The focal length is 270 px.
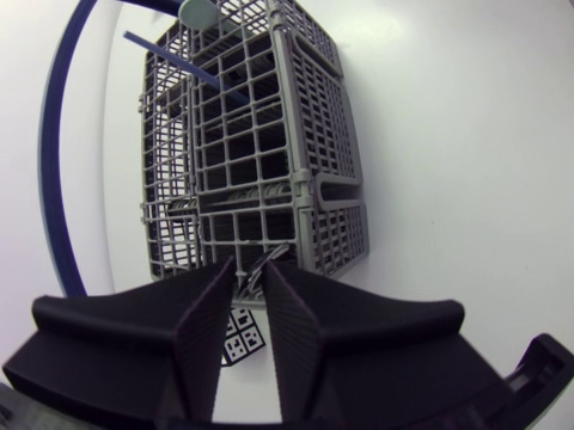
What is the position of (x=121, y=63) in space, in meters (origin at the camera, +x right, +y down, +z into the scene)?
(-0.388, -0.363, 0.486)

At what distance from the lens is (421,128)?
197mm

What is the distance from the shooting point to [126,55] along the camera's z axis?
0.473 meters

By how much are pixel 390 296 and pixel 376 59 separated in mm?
211

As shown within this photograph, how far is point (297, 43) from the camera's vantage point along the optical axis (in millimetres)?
159

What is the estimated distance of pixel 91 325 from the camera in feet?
0.111

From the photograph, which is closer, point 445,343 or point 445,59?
point 445,343

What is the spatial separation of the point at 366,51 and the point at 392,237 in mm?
168

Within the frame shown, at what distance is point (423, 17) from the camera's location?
176 millimetres

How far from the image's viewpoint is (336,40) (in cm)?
22.5

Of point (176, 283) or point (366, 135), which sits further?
point (366, 135)

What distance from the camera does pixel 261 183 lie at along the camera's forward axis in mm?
137

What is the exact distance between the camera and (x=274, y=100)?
0.459ft

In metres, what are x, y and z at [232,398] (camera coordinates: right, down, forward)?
(-0.070, 0.280, 0.336)

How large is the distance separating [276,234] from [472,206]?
160mm

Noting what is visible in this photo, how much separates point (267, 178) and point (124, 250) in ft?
1.556

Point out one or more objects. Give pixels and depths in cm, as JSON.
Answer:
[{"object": "small black-and-white tag", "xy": [242, 345], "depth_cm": 26.9}]
